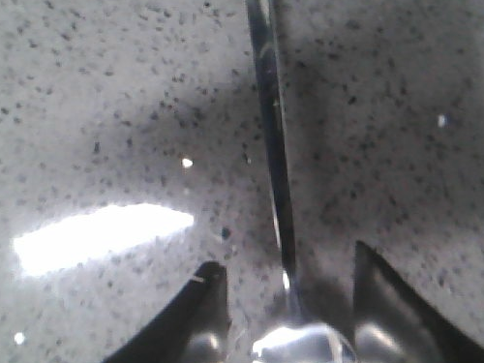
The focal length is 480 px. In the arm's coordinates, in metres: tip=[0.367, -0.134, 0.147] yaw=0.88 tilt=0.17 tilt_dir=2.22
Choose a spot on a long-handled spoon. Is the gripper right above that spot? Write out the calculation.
Long-handled spoon: pixel (267, 116)
Going straight down, the gripper lands at: (291, 246)
Offset right in the picture ≈ -0.006 m
Offset up in the picture ≈ 0.040 m
Picture right, in the arm's axes = (cos(yaw), sin(yaw)) = (cos(0.88), sin(0.88)) = (0.637, 0.771)
Picture up, in the arm's axes = (-sin(yaw), cos(yaw)) = (-0.771, 0.637)
Move = offset right × picture right + offset up × picture up = -0.006 × (0.637, 0.771) + 0.040 × (-0.771, 0.637) = (-0.035, 0.021) m
Target = tip + move = (0.367, -0.134) + (-0.035, 0.021) = (0.332, -0.113) m
Length of the move = √((-0.035)² + 0.021²) = 0.041 m
Lined up (within 0.02 m)? 0.041 ≥ 0.02, so no
